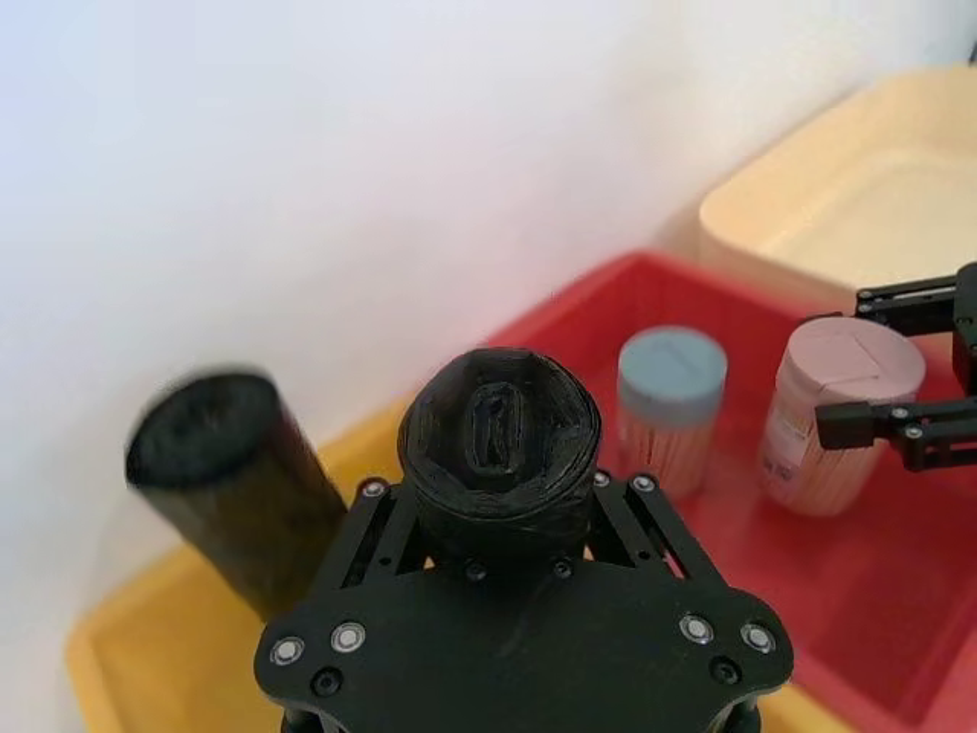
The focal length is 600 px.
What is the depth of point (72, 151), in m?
0.18
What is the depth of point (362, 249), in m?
0.27
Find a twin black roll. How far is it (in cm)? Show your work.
Position in the image: (499, 434)
Edges: (499, 348), (499, 564)
Size in pixels = 564 − 348 = 216 px
Real size ≈ 4.5 cm
Distance from the camera = focal length × real size / size in pixels = 600 × 4.5 / 216 = 12.5 cm
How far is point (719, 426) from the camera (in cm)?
34.8
